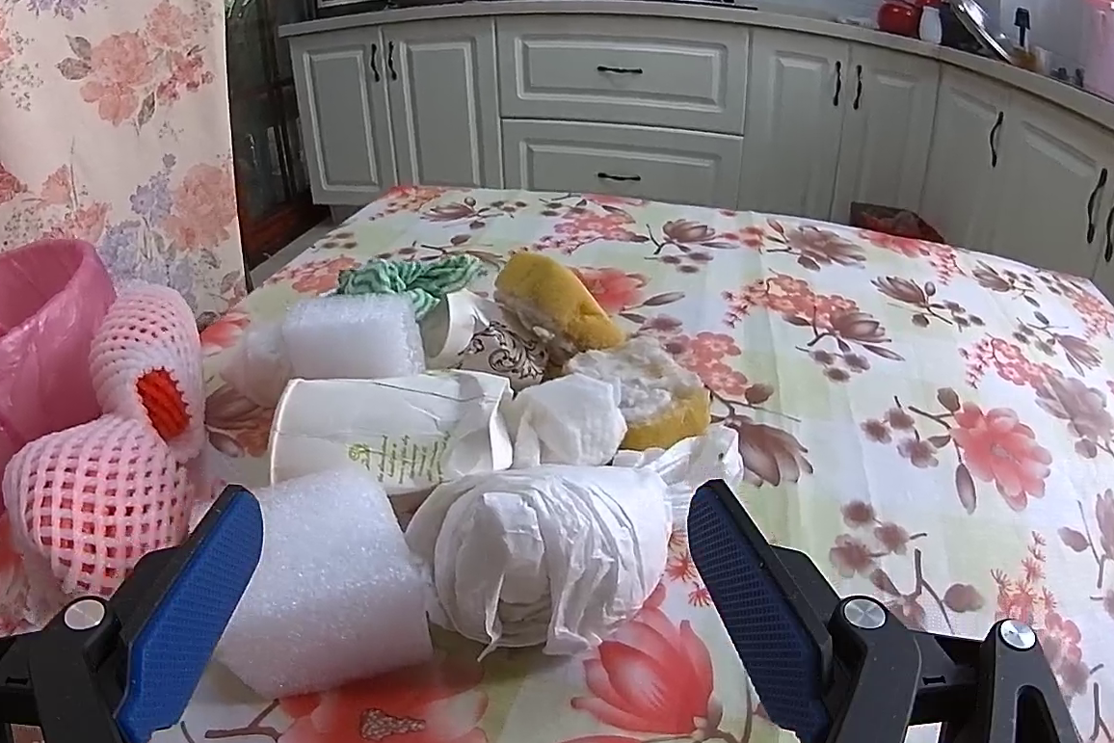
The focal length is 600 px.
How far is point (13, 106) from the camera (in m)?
0.428
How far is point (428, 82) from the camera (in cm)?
177.1
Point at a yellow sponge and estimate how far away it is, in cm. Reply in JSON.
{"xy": [556, 298], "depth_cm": 29.1}
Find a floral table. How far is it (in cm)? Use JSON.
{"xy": [956, 433], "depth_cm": 25.1}
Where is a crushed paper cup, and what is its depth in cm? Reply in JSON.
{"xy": [378, 433], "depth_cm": 21.9}
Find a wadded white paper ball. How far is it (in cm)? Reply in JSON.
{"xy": [551, 558], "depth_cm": 16.0}
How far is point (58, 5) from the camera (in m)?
0.452
